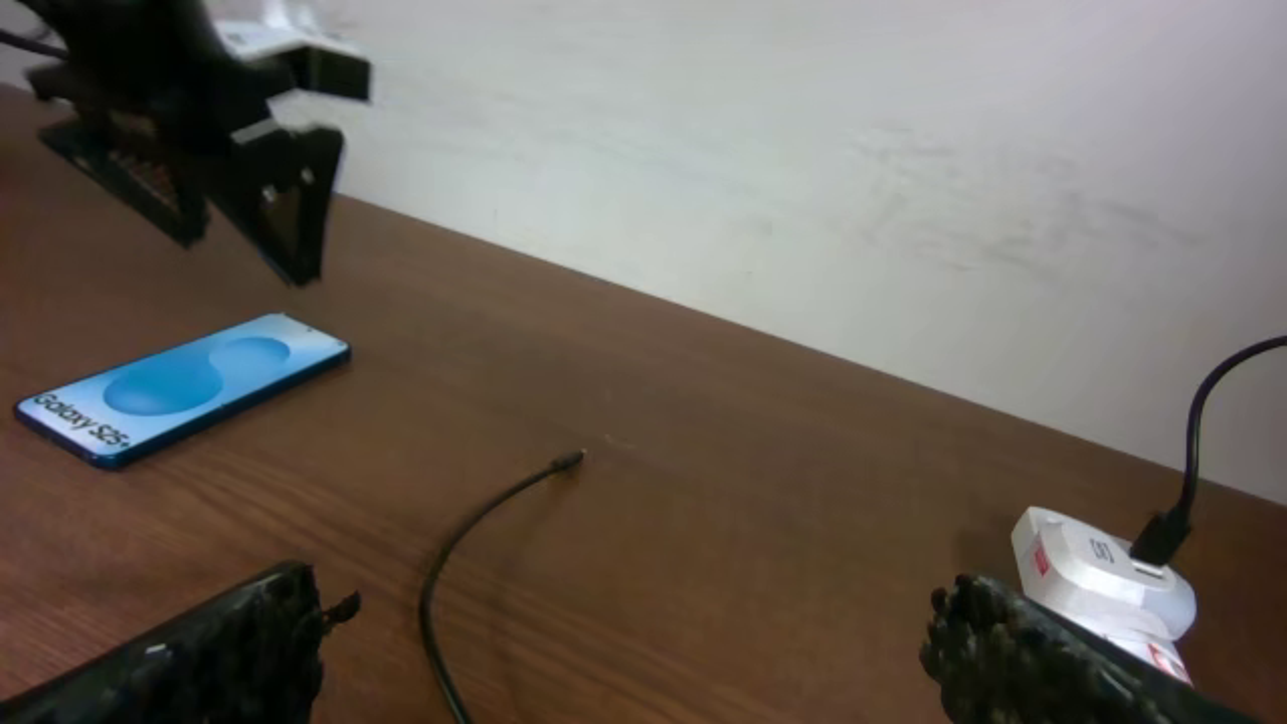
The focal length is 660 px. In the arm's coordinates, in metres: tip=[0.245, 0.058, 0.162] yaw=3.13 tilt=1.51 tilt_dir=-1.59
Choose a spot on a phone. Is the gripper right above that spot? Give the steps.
Phone: pixel (113, 415)
Where the gripper would land: below the picture
Gap right in the picture ≈ -0.251 m
Gap up in the picture ≈ 0.216 m
Picture right, in the arm's axes = (cos(yaw), sin(yaw)) = (cos(3.13), sin(3.13)) = (-1.000, 0.012)
Picture up, in the arm's axes = (-sin(yaw), cos(yaw)) = (-0.012, -1.000)
Move = gap right × picture right + gap up × picture up = -0.251 × (-1.000, 0.012) + 0.216 × (-0.012, -1.000) = (0.248, -0.219) m
Goal = tip + move = (0.245, 0.058) + (0.248, -0.219) = (0.493, -0.161) m
Length of the move = √(0.248² + (-0.219)²) = 0.331 m
Lined up (within 0.02 m)? 0.331 ≥ 0.02, so no
